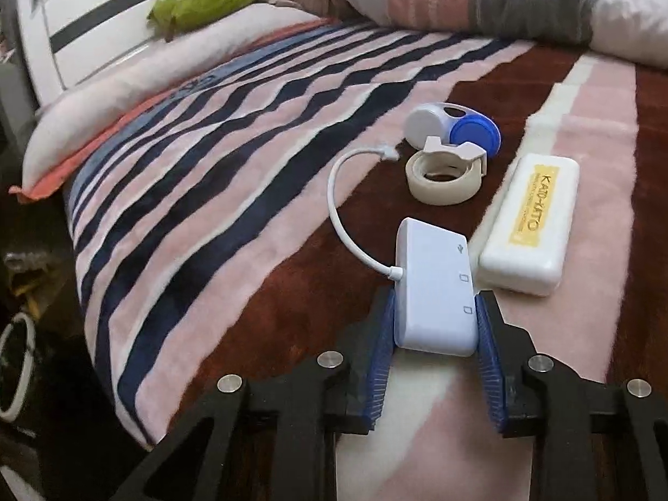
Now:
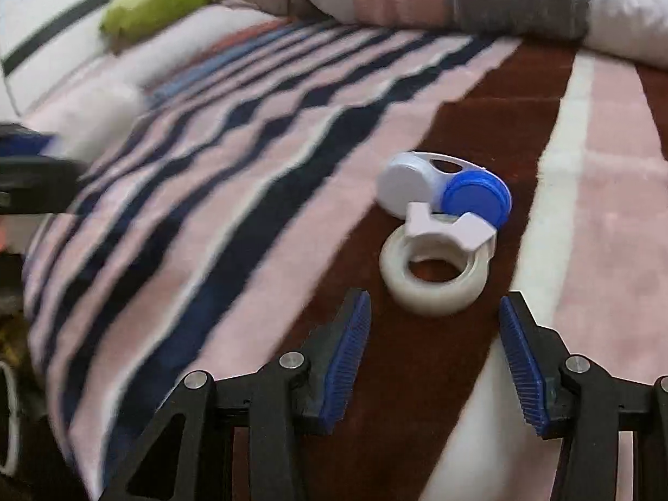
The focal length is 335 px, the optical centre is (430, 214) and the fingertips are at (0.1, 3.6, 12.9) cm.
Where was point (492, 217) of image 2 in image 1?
[484, 145]
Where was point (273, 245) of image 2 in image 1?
[323, 167]
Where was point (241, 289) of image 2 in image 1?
[297, 193]
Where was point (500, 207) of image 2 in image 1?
[491, 138]
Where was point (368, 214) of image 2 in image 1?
[397, 147]
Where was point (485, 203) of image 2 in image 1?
[480, 136]
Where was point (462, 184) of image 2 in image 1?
[464, 123]
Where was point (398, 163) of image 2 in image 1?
[419, 108]
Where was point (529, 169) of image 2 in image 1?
[520, 124]
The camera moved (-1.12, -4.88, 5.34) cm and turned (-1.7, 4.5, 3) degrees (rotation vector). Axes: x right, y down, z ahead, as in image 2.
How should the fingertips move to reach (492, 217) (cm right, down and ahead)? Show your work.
In image 1: (484, 145)
Lens distortion: small
Corrected for the turn = (484, 145) rotated by (1.7, -4.5, -3) degrees = (454, 133)
Shift in y = 133 - 217 = -84 px
Pixels from centre = 133 - 214 = -81 px
Depth = (focal length × move down - pixels from centre × move ahead) / shift = (335 × (-4.88) - (-81) × 5.34) / (-84) = (-1634.8 - (-432.54)) / (-84) = -1202.26 / (-84) = 14.3 cm
Right of the camera = (x - centre x) × depth / focal length = (492 - 430) × 14.3 / 335 = 2.6 cm
Down from the camera = (y - centre y) × depth / focal length = (217 - 214) × 14.3 / 335 = 0.1 cm
From the fingertips = (right, down, depth) - fingertips = (2.6, 0.1, 14.3) - (0.1, 3.6, 12.9) = (2.5, -3.5, 1.4) cm
If I closed now, would that point be between the fingertips? no
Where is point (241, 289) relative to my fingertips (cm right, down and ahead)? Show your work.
In image 1: (297, 193)
Lens distortion: too large to triangulate
Depth ≈ 13.5 cm
Right of the camera ≈ -8.8 cm
Down from the camera ≈ 3.5 cm
From the fingertips = (right, down, depth) - fingertips = (-8.8, 3.5, 13.5) - (0.1, 3.6, 12.9) = (-8.9, -0.1, 0.6) cm
If I closed now, would that point be between the fingertips? no
